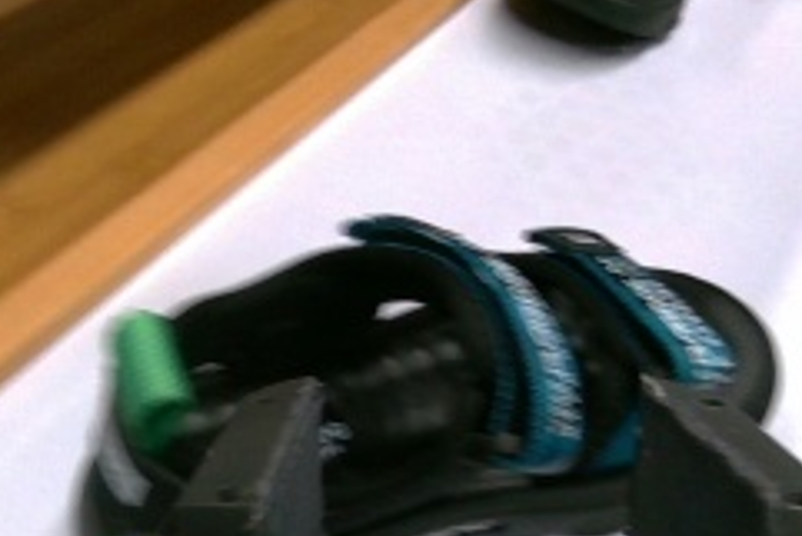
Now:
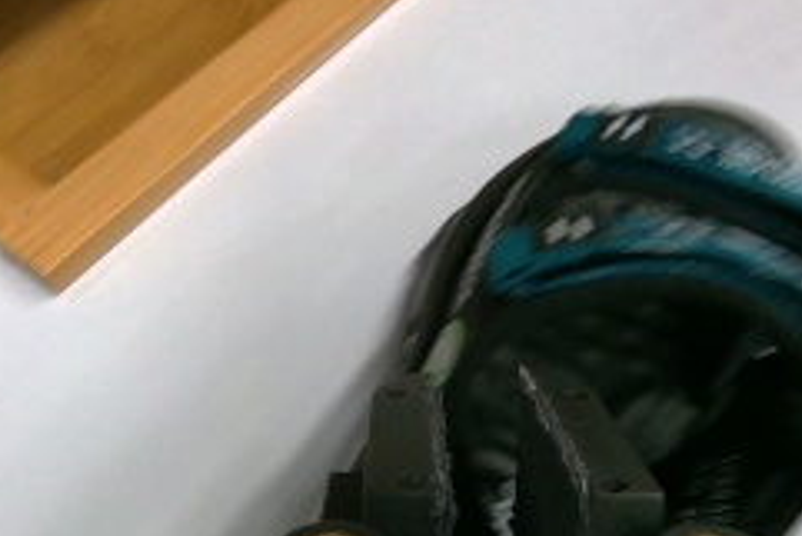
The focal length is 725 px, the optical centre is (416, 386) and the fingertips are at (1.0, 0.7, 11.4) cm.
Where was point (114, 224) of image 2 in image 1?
[15, 354]
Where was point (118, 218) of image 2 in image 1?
[18, 348]
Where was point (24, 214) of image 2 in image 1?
out of view
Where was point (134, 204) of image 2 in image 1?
[34, 336]
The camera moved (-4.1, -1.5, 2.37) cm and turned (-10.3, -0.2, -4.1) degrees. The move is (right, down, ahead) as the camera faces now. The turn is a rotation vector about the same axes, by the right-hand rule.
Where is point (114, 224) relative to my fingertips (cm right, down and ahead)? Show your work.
In image 1: (15, 354)
Lens distortion: small
Without the rotation = (15, 354) rotated by (10.3, 0.2, 4.1) degrees = (15, 192)
Disparity in x = 15 - 114 = -99 px
Pixels from centre = 15 - 416 = -401 px
Depth = (focal length × move right - pixels from centre × move ahead) / disparity = (725 × (-4.1) - (-401) × 2.37) / (-99) = (-2972.5 - (-950.37)) / (-99) = -2022.13 / (-99) = 20.4 cm
Right of the camera = (x - centre x) × depth / focal length = (114 - 416) × 20.4 / 725 = -8.5 cm
Down from the camera = (y - centre y) × depth / focal length = (224 - 386) × 20.4 / 725 = -4.6 cm
From the fingertips = (right, down, depth) - fingertips = (-8.5, -4.6, 20.4) - (1.0, 0.7, 11.4) = (-9.5, -5.3, 9.0) cm
Between the fingers? no
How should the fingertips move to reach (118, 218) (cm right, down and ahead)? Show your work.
In image 1: (18, 348)
Lens distortion: small
Without the rotation = (18, 348) rotated by (10.3, 0.2, 4.1) degrees = (18, 185)
Disparity in x = 18 - 118 = -100 px
Pixels from centre = 18 - 416 = -398 px
Depth = (focal length × move right - pixels from centre × move ahead) / disparity = (725 × (-4.1) - (-398) × 2.37) / (-100) = (-2972.5 - (-943.26)) / (-100) = -2029.24 / (-100) = 20.3 cm
Right of the camera = (x - centre x) × depth / focal length = (118 - 416) × 20.3 / 725 = -8.3 cm
Down from the camera = (y - centre y) × depth / focal length = (218 - 386) × 20.3 / 725 = -4.7 cm
From the fingertips = (right, down, depth) - fingertips = (-8.3, -4.7, 20.3) - (1.0, 0.7, 11.4) = (-9.3, -5.4, 8.9) cm
Between the fingers? no
